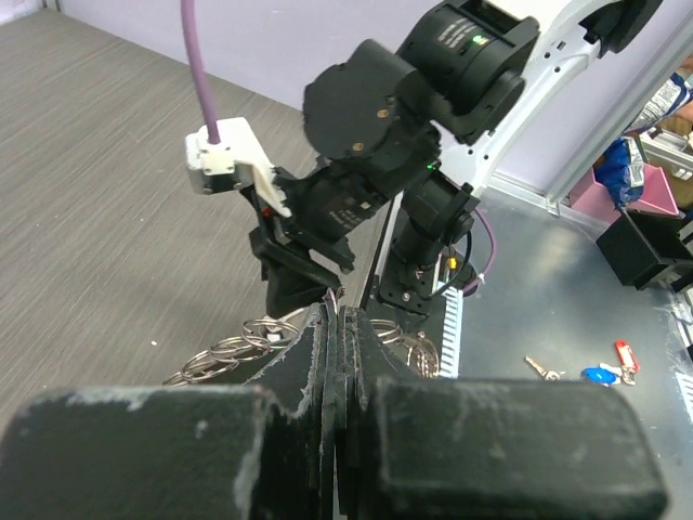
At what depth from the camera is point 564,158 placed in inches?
30.13

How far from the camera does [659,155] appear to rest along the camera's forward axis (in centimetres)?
109.9

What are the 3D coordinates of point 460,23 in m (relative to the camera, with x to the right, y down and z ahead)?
(0.072, -0.152, 0.269)

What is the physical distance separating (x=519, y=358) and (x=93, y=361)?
1.600 ft

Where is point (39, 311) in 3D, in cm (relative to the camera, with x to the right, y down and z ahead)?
(-30.3, 4.8, 41.3)

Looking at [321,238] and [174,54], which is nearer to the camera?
[321,238]

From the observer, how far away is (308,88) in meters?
0.241

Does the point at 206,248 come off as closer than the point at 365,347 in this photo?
No

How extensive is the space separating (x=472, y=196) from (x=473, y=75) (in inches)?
9.37

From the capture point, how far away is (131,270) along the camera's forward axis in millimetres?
471

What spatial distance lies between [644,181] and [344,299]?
2.267 ft

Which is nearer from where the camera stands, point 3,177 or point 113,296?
point 113,296

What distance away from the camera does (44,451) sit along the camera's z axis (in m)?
0.031

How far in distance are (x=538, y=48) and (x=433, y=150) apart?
0.108 meters

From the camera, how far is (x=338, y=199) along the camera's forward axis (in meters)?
0.310

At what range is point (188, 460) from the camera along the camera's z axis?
31 mm

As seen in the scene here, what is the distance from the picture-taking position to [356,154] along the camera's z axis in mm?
230

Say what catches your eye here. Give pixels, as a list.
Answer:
- rings [233, 349]
